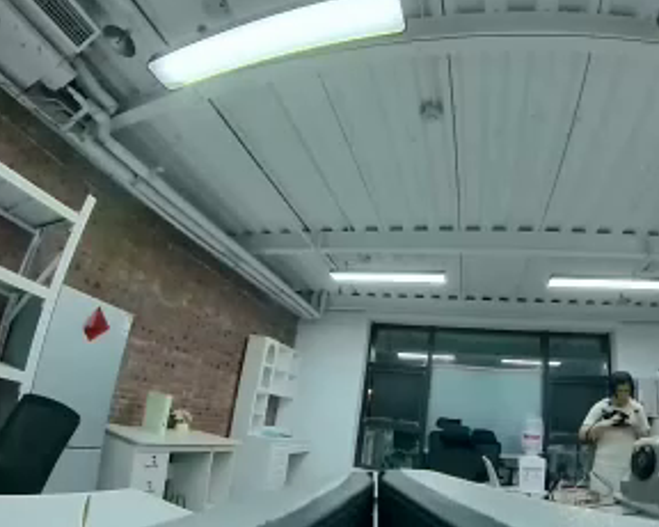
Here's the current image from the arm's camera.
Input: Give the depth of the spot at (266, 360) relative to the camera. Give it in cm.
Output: About 413.5 centimetres.
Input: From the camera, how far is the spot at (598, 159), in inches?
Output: It's about 76.3 inches away.
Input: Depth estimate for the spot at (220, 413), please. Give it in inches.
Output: The spot at (220, 413) sits about 147.6 inches away.
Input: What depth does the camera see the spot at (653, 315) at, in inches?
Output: I'd say 141.7 inches.
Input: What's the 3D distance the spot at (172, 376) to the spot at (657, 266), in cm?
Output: roughly 522.6 centimetres
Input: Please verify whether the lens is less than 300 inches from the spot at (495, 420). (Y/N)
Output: Y.
